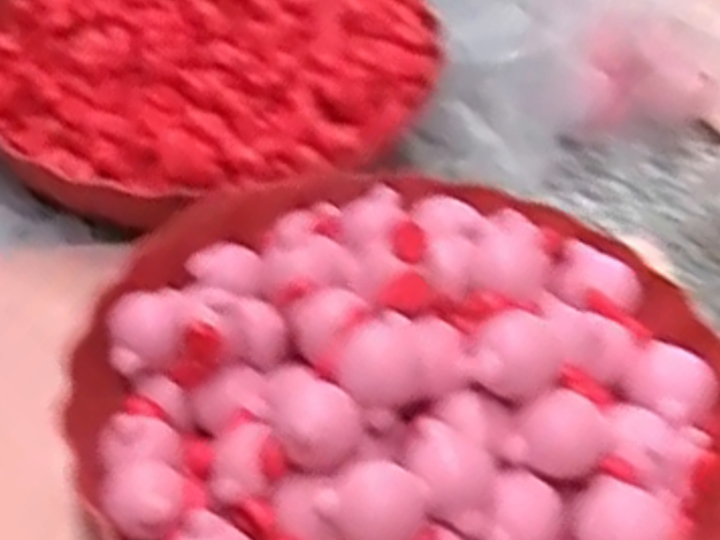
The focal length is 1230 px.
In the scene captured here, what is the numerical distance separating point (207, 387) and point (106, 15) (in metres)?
0.215

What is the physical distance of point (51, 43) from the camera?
0.581 meters

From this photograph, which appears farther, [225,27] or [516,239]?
[225,27]

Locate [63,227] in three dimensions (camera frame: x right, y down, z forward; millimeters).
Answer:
(-138, -20, 568)

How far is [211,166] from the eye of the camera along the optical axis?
0.538 m

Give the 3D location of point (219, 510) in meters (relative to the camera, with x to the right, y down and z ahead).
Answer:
(-0.048, 0.082, 0.417)

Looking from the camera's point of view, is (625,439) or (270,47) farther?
(270,47)

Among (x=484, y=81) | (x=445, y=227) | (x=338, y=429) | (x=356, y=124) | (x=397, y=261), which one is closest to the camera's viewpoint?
(x=338, y=429)

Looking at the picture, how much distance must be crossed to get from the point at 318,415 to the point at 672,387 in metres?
0.142

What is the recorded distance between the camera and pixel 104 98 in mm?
560

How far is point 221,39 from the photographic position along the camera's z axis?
22.97 inches

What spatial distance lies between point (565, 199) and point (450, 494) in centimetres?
25.1

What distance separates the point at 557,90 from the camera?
619 millimetres

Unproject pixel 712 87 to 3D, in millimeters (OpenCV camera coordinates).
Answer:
(181, -93, 674)

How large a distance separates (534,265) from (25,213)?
0.832ft

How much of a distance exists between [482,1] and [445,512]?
35.6 cm

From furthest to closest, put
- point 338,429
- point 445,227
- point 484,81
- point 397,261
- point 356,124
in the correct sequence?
point 484,81 > point 356,124 > point 445,227 > point 397,261 > point 338,429

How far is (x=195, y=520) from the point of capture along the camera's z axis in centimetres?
38.6

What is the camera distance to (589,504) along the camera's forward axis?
40.8 centimetres

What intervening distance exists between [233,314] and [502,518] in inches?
4.66

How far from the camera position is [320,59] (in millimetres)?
581

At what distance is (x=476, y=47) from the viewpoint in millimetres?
683

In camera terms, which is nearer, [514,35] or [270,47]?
[270,47]
